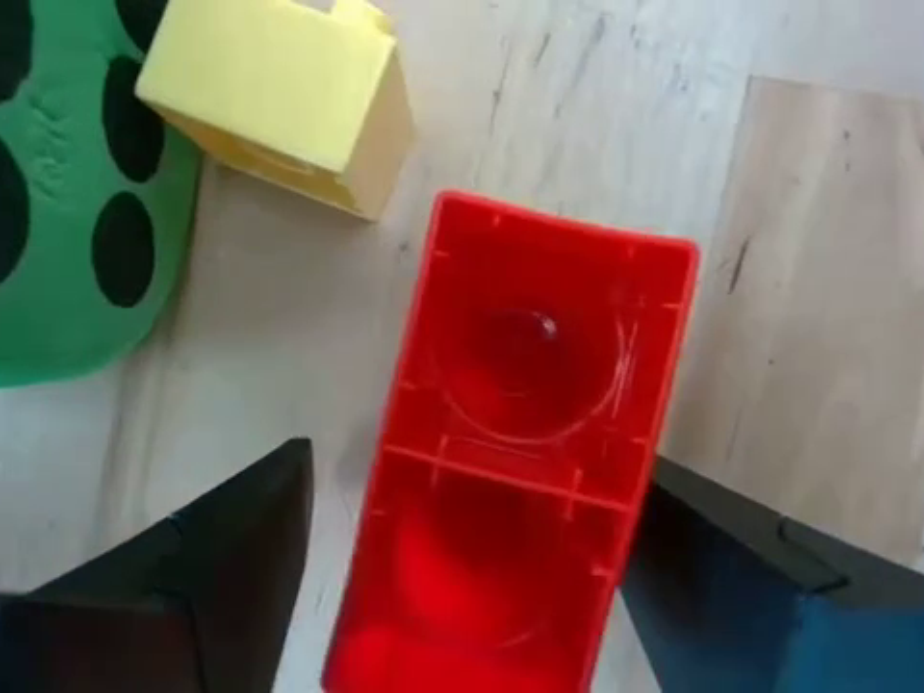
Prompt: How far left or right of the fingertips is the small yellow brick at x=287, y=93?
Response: 1.0 in left

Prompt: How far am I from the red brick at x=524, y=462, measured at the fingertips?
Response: 1.0 in

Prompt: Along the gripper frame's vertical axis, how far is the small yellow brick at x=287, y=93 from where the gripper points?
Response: 2.3 in up

